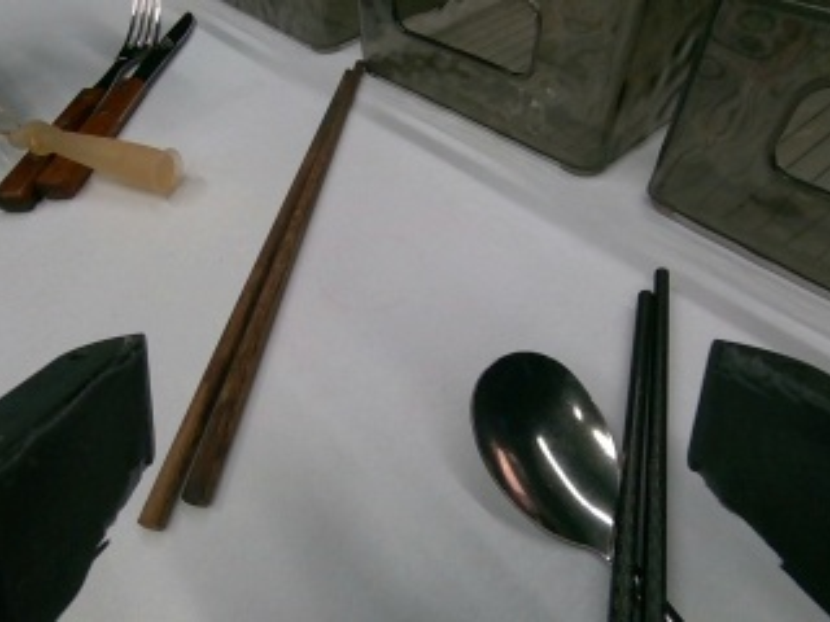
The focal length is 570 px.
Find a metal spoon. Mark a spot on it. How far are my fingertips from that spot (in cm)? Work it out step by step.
Where the fingertips would meet: at (407, 344), depth: about 11.2 cm
Metal spoon: at (543, 439), depth: about 14.3 cm
Forward = object depth - fingertip depth = 14.3 - 11.2 = 3.1 cm
Right of the fingertips: about 3.7 cm
Down from the fingertips: about 2.6 cm
Straight-line distance = sqrt(forward^2 + right^2 + down^2) = sqrt(3.1^2 + 3.7^2 + 2.6^2) = 5.5 cm
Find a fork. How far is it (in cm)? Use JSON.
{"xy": [16, 195], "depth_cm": 24.8}
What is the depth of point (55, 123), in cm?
28.5
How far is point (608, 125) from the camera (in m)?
0.21
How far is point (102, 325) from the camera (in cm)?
20.3
